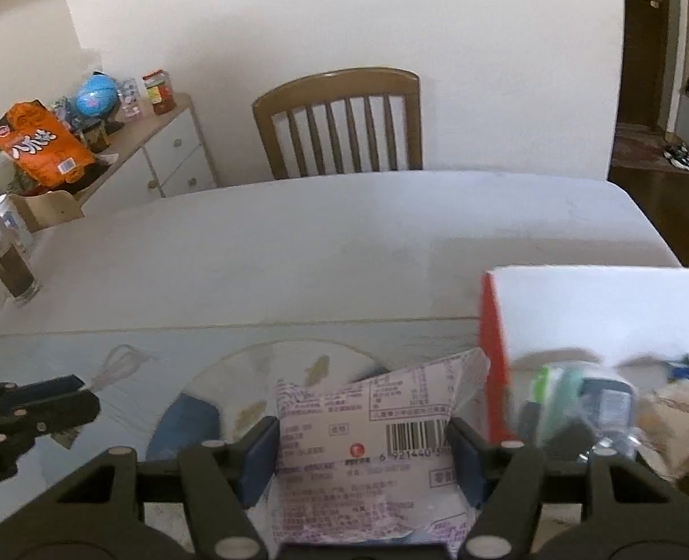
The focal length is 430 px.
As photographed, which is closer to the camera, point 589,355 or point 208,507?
point 208,507

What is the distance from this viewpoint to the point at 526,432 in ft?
0.853

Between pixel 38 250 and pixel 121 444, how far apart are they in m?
0.591

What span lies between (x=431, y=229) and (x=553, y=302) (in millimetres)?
239

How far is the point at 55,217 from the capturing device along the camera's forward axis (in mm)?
763

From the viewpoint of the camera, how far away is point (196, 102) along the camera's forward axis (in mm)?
1215

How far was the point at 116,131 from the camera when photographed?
1153mm

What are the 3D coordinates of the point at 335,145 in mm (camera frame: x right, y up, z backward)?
(-28, 397, -1206)

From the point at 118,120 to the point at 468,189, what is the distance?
3.919ft

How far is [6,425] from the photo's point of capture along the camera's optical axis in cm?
14.2

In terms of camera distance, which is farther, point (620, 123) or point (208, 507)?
point (620, 123)

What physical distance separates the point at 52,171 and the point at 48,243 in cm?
17.1

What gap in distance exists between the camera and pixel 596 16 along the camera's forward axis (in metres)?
0.856

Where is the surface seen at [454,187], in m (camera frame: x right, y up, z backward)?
(0.149, 0.129, -0.565)

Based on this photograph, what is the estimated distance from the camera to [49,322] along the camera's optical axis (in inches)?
20.13

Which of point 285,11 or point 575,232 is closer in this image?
point 575,232

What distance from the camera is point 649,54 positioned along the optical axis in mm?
2013

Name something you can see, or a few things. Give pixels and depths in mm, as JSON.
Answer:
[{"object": "table", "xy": [317, 244], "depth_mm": 514}, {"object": "wooden chair", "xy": [339, 121], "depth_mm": 1192}, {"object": "red-capped jar", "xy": [158, 91], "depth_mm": 1114}, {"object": "sideboard", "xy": [162, 147], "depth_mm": 1078}, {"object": "orange snack bag", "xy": [45, 144], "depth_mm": 691}]
